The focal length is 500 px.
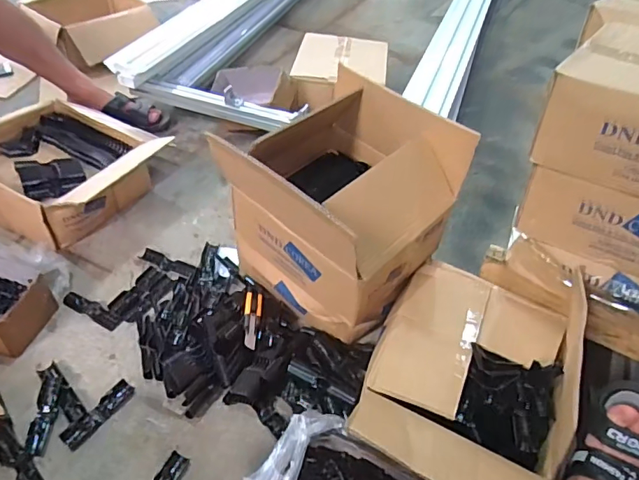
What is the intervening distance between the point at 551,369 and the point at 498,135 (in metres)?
0.882

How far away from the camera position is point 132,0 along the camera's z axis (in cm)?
189.0

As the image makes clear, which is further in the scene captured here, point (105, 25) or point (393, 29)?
point (393, 29)

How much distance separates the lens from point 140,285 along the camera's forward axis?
3.396 feet

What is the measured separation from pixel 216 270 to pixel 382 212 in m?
0.434

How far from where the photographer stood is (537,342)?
0.855 m

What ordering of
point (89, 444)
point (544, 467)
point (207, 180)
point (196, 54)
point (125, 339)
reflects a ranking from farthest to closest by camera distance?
point (196, 54), point (207, 180), point (125, 339), point (89, 444), point (544, 467)

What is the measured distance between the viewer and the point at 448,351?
2.683 feet

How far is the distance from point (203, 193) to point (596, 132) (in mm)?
873

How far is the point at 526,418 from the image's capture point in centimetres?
75.7

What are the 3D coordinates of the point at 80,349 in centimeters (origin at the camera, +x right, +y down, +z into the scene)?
(-44.4, 20.3, 92.8)

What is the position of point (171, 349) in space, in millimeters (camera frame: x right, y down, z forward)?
(-265, 196, 898)

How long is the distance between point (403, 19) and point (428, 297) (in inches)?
62.71

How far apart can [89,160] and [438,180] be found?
82.0 centimetres

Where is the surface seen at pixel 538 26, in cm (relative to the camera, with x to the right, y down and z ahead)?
(88.4, -85.8, 201.7)

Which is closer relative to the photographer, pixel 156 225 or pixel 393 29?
pixel 156 225

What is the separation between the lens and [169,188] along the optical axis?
1.248m

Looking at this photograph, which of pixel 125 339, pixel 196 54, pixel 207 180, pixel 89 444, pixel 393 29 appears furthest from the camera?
pixel 393 29

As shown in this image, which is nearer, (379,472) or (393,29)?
(379,472)

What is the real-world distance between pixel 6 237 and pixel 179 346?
1.695ft

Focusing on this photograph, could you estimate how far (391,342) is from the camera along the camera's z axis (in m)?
0.838

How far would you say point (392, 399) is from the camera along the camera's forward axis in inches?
29.13

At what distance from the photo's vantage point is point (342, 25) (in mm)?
2017
